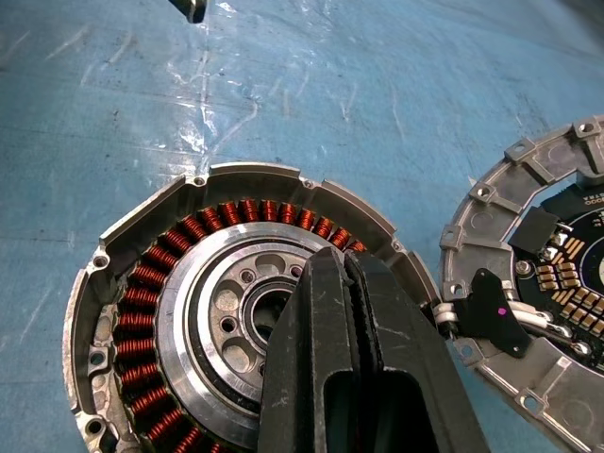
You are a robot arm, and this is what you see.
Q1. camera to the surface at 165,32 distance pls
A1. Somewhere near 19.2 cm.

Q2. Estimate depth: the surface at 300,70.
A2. Somewhere near 21.3 cm.

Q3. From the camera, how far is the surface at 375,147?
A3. The camera is 19.5 cm from the surface at 375,147.

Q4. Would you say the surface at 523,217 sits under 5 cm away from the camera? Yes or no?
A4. No

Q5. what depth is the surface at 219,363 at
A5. Depth: 8.6 cm.

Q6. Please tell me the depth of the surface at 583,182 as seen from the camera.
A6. Roughly 10.3 cm.

